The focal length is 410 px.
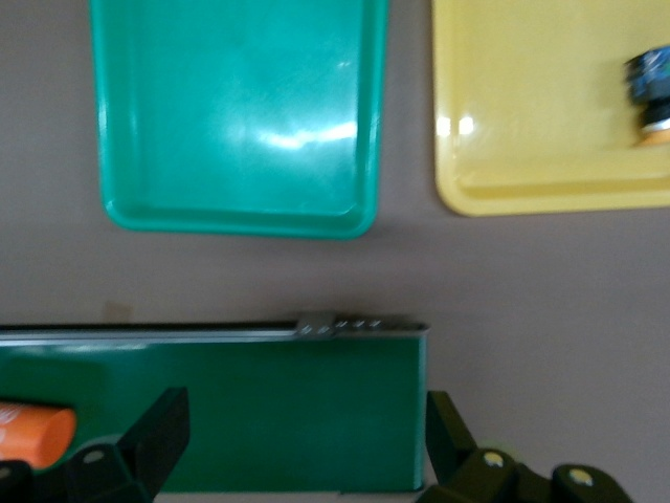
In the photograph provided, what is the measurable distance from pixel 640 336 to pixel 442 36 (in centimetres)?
35.3

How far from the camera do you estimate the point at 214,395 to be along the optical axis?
35.4 centimetres

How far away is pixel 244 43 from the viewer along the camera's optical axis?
36.5 cm

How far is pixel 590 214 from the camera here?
0.387 meters

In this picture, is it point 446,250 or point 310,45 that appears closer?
point 310,45

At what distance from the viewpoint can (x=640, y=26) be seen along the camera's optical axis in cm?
35.5

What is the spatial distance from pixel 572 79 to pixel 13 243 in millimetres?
561

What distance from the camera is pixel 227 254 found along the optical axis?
0.401 metres

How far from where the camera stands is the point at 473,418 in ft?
1.404

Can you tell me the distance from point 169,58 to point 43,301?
0.277 meters

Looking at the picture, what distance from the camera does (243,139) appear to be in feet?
1.247

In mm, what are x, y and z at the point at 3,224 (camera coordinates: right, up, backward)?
(-334, 28, -401)

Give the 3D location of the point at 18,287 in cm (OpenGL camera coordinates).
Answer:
(-32.9, -3.5, -41.3)

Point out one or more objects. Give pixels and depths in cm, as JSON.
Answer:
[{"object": "button", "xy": [651, 96], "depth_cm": 34.1}]

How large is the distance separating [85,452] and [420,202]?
13.12 inches

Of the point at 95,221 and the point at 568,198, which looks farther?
the point at 95,221

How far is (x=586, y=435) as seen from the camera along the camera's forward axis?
42.9 centimetres

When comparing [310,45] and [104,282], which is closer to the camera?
[310,45]
